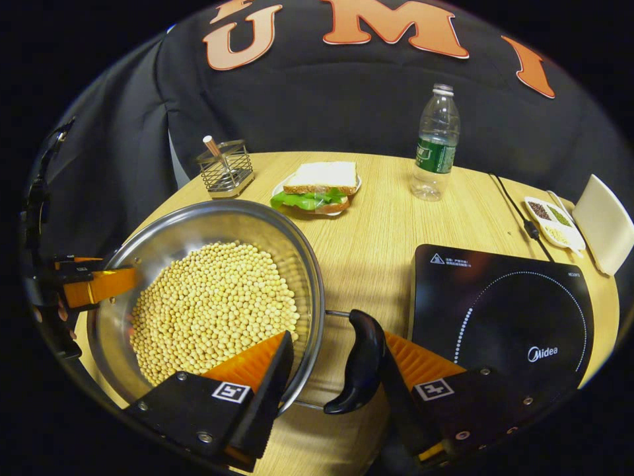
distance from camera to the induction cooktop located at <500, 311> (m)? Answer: 0.124
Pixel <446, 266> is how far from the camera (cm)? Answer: 17.1
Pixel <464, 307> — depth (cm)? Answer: 13.5
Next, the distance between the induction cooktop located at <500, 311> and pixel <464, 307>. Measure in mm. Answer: 39
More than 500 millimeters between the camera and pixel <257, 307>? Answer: no
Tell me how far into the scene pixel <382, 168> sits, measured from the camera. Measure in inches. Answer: 17.5
